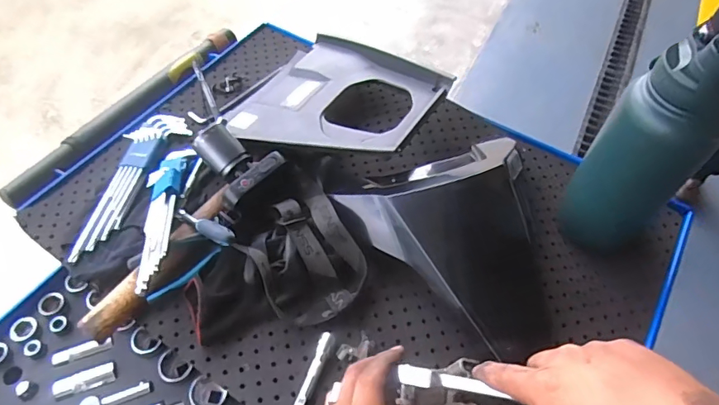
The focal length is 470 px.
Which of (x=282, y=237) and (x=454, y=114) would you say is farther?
(x=454, y=114)

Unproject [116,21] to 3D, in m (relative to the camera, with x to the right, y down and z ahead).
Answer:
(-1.227, -0.915, 2.391)

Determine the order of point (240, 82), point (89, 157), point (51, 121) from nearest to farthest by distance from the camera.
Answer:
1. point (89, 157)
2. point (240, 82)
3. point (51, 121)

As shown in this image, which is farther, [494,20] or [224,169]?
[494,20]

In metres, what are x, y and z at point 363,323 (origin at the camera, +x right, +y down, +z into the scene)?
(0.004, 0.127, 0.498)

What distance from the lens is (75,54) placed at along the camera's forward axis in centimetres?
227.8

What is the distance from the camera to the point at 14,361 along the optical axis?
1.807 ft

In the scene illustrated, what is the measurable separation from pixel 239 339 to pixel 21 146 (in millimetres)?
1970

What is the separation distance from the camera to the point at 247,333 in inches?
19.28

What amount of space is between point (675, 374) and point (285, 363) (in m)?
0.330

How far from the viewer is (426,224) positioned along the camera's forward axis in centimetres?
55.1

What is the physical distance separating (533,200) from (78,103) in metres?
2.121

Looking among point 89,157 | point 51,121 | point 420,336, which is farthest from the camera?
point 51,121

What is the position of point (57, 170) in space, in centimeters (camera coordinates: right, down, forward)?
(-40.3, -4.2, 63.3)

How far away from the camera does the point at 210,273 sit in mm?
516

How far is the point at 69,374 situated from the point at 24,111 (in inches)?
75.12

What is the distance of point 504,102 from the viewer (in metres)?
2.408

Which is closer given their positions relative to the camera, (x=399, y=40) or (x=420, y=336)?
(x=420, y=336)

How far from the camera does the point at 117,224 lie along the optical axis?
55.1cm

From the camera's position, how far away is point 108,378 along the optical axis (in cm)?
54.5

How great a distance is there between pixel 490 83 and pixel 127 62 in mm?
1749

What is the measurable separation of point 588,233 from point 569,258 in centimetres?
3.8

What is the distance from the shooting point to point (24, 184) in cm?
63.5
